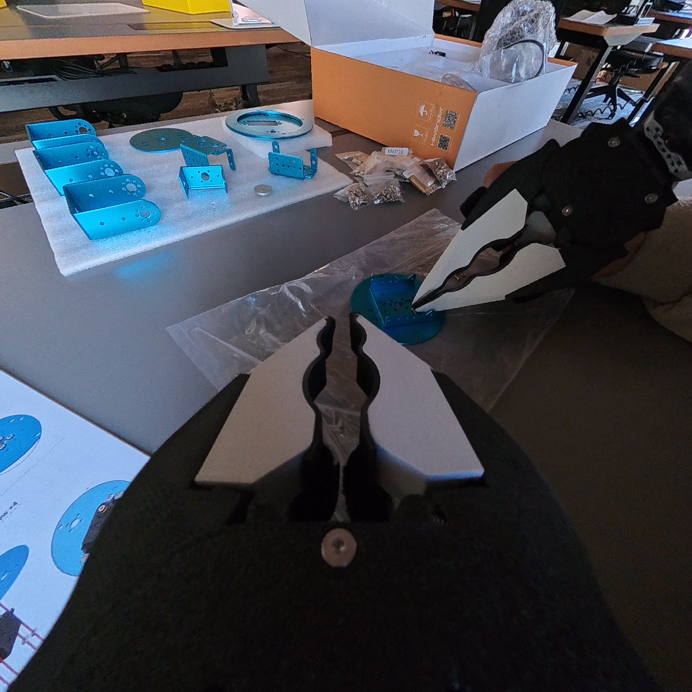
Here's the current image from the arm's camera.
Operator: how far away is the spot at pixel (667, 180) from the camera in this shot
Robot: About 0.169 metres
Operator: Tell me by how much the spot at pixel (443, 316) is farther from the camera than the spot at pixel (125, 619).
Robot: About 0.198 metres
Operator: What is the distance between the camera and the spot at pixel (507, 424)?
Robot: About 0.189 metres
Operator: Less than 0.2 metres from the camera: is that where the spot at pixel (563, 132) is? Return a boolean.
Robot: False
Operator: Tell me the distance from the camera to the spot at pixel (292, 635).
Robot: About 0.041 metres
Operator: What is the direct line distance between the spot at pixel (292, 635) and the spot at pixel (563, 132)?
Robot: About 0.776 metres
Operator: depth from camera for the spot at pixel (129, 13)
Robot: About 0.949 metres
